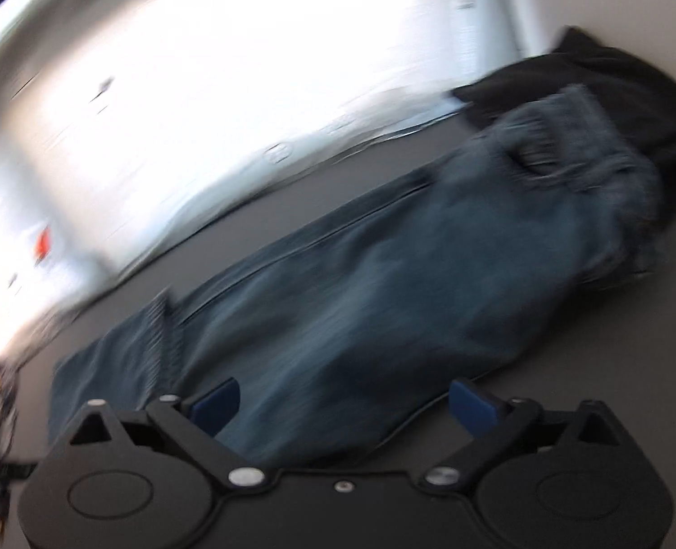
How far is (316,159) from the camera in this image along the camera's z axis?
0.512 metres

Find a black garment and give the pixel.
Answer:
(610, 89)

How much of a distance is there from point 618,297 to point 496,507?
237mm

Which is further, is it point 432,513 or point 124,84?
point 124,84

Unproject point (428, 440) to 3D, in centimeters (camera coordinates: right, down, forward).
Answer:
(5.4, 9.9, 17.7)

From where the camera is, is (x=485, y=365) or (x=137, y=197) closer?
(x=485, y=365)

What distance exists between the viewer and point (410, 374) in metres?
0.185

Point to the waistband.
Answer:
[564,138]

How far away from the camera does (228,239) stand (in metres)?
0.458

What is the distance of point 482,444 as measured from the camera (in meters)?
0.063

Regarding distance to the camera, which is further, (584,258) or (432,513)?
(584,258)

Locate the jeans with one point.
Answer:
[384, 300]

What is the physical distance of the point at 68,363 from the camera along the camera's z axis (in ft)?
1.064

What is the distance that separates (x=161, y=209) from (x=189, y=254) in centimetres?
9.4

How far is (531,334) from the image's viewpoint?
185 mm

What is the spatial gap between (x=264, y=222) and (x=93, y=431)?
0.406 m

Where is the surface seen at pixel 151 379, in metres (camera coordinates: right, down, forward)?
(-0.180, 0.097, 0.271)

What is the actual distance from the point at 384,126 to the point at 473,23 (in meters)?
0.256

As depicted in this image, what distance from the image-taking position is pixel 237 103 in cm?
42.9

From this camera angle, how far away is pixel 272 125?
1.553 ft
